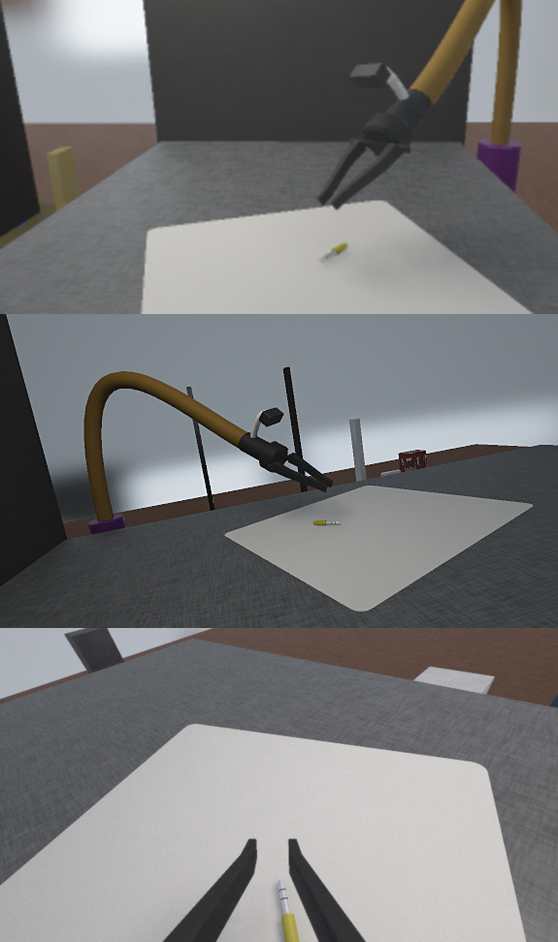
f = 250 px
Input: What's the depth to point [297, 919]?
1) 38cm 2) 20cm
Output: 2) 20cm
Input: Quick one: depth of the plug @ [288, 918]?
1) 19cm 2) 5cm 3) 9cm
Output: 1) 19cm
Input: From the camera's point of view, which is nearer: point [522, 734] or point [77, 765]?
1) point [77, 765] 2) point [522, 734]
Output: 2) point [522, 734]
